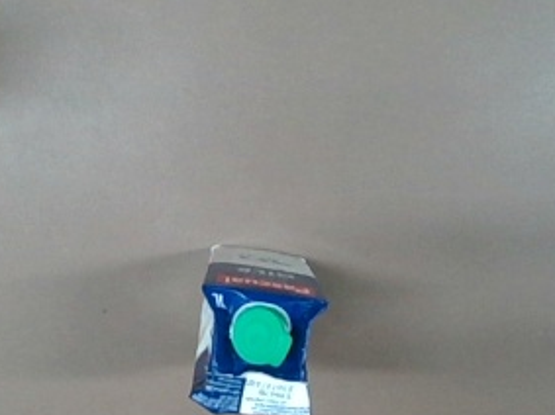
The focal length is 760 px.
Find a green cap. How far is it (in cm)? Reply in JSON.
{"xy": [259, 329], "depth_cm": 41.1}
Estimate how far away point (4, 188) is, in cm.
60.4
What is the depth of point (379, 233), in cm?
60.7
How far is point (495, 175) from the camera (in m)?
0.599
